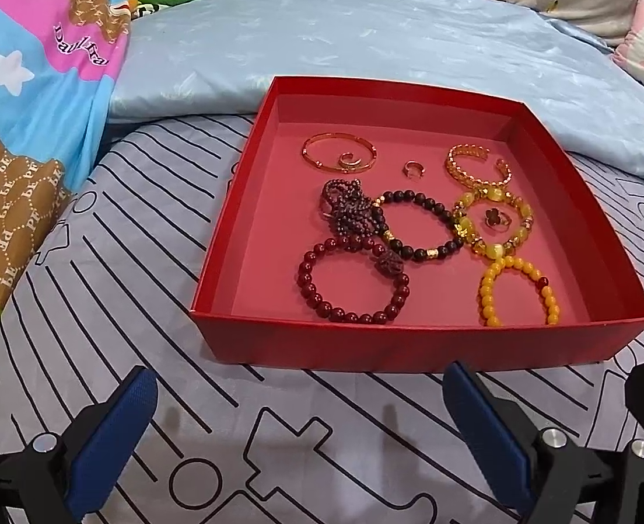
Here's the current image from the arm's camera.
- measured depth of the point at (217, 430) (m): 0.15
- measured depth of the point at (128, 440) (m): 0.08
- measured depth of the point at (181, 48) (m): 0.37
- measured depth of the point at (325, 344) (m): 0.15
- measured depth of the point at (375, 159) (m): 0.28
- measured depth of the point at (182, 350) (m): 0.18
